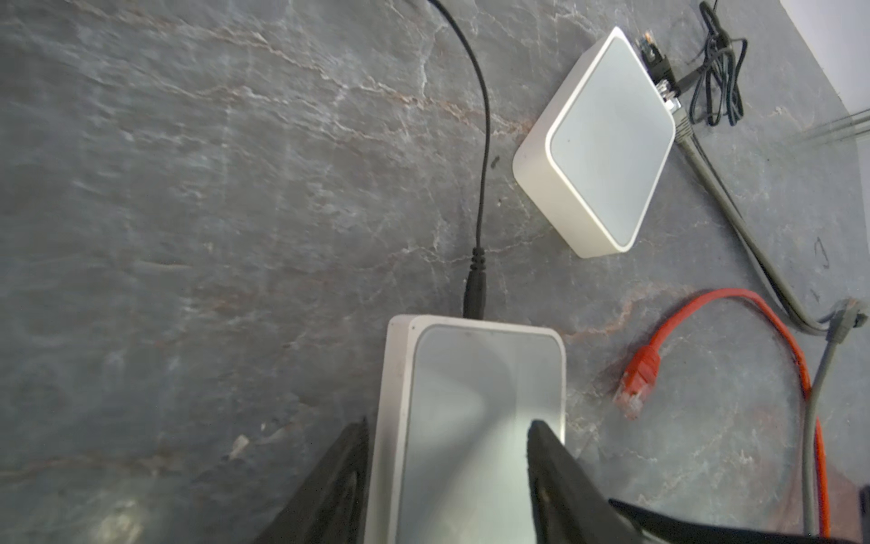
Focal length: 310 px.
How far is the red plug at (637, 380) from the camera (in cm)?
18.0
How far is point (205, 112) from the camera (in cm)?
9.6
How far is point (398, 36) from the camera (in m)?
0.130
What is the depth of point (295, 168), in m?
0.106
